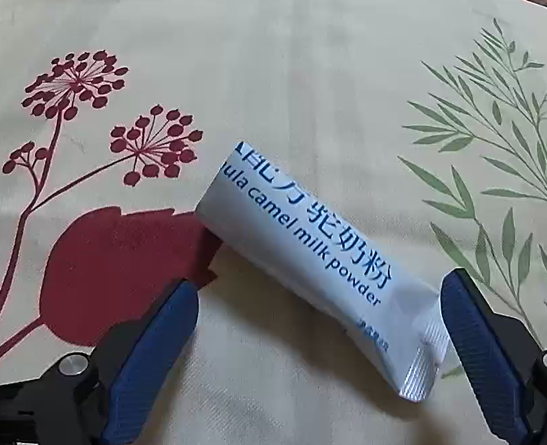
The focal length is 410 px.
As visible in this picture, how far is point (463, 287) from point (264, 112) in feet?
0.381

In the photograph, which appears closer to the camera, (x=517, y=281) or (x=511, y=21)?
(x=517, y=281)

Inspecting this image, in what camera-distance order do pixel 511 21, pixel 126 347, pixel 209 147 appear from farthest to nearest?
pixel 511 21
pixel 209 147
pixel 126 347

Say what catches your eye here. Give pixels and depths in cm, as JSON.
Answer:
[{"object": "table", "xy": [245, 27], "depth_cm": 21.4}, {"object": "white milk powder sachet", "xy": [319, 254], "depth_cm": 11.5}]

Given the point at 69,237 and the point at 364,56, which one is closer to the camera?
the point at 69,237

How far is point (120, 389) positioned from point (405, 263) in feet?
0.353

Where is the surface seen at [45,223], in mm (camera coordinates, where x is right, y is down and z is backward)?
(-89, 3, -143)

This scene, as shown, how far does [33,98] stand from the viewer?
175 millimetres

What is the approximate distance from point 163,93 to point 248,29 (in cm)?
6.8

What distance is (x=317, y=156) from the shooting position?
0.168 metres

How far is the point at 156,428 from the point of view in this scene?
11.1 centimetres

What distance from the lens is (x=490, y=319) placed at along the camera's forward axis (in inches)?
3.45

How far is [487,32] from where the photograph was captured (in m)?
0.241

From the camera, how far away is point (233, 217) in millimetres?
118

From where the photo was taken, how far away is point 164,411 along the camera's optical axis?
0.114m

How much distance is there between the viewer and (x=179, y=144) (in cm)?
16.7

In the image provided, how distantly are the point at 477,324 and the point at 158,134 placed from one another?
141 mm

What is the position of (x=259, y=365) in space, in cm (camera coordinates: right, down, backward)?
(-0.5, 4.5, -12.4)
